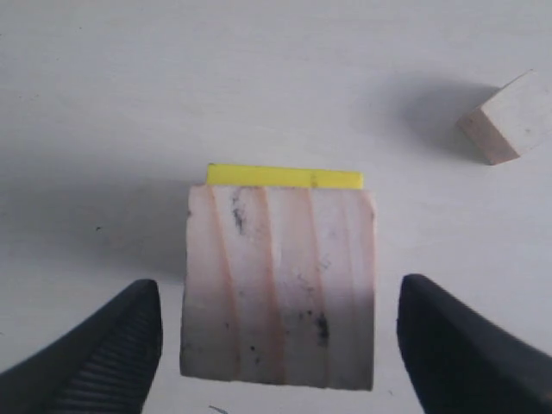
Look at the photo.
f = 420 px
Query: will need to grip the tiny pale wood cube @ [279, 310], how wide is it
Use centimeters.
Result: 4.8 centimeters wide.
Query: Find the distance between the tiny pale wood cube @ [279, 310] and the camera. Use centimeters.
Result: It's roughly 10.8 centimeters from the lens.
